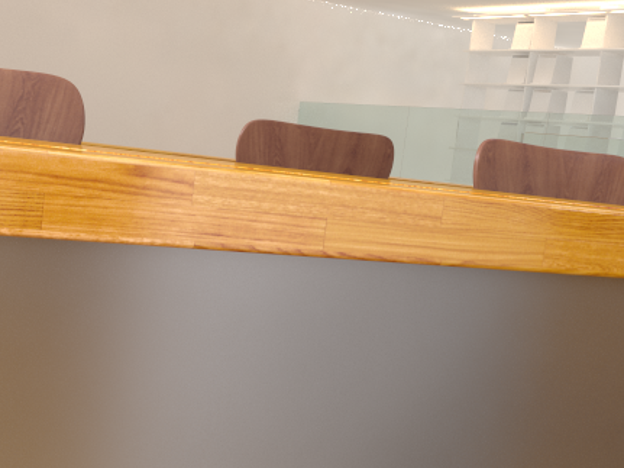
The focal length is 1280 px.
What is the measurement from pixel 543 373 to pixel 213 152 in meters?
12.6

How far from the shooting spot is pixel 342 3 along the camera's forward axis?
1402 cm

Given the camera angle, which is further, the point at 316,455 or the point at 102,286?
the point at 316,455

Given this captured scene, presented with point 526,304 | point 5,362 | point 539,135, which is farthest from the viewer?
point 539,135

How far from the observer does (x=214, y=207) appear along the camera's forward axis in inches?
30.4

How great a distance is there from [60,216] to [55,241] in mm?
17

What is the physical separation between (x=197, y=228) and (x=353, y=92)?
13.7m

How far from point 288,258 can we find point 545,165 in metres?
1.51

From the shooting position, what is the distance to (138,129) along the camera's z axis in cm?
1290

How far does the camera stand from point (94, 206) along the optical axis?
726 millimetres

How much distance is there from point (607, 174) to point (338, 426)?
62.5 inches

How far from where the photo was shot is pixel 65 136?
168cm

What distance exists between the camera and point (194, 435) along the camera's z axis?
0.79 meters

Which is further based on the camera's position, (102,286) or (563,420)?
(563,420)

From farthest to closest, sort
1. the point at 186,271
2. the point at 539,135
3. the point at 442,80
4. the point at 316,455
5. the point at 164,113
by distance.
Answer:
1. the point at 442,80
2. the point at 164,113
3. the point at 539,135
4. the point at 316,455
5. the point at 186,271

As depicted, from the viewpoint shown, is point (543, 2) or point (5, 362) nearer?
point (5, 362)

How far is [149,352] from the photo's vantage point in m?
0.77

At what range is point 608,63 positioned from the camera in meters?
12.2

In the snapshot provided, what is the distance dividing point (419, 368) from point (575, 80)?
1585 cm

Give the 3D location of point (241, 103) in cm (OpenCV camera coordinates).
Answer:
(-75, -135, 1355)

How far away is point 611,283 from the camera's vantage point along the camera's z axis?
3.26 feet

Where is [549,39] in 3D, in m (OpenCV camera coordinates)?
(2.29, -1.87, 12.95)

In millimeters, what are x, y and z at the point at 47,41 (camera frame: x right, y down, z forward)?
(-2518, -1824, 12236)
